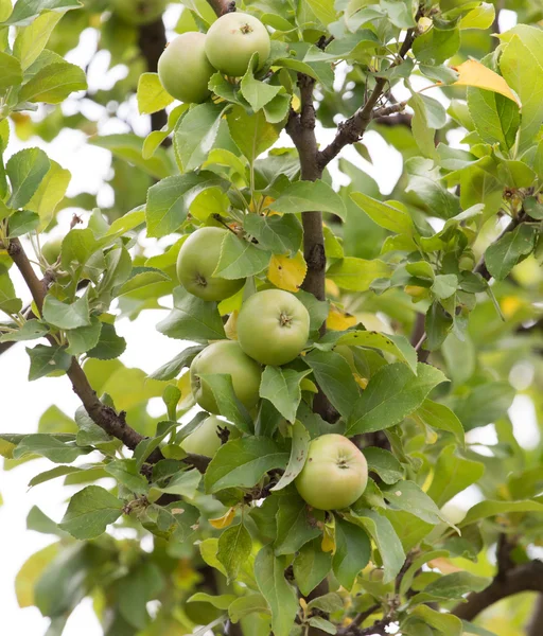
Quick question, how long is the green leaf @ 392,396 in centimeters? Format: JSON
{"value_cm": 8.6}

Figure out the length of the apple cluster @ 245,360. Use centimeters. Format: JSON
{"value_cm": 24.9}

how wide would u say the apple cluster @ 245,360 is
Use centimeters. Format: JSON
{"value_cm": 12.9}

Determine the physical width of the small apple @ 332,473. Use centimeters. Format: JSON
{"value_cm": 6.0}

